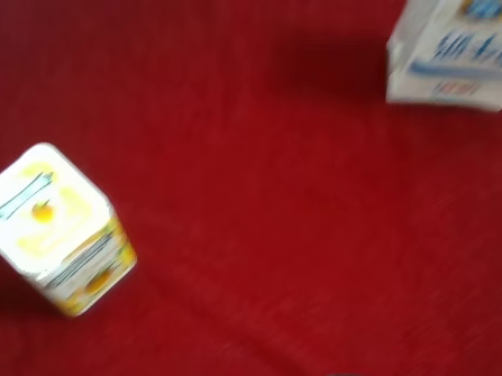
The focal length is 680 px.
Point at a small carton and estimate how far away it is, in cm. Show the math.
Pixel: (43, 216)
Opposite edges: (14, 268), (95, 187)
Span in the image = √((95 − 14)² + (268 − 187)²) = 115 px
Actual span ≈ 4.4 cm
Distance = focal length × actual span ÷ span in the image = 680 × 4.4 ÷ 115 = 26.0 cm
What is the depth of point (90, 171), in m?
0.36
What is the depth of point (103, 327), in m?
0.33
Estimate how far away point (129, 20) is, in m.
0.38
